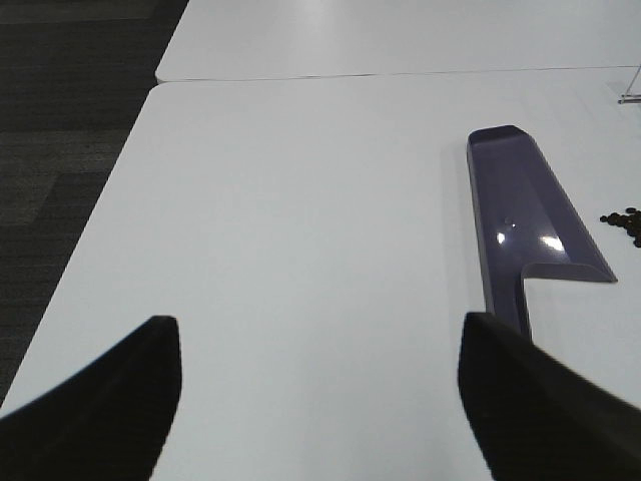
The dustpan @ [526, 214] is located 399mm from the end effector's fingertips.
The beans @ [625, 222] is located 448mm from the end effector's fingertips.
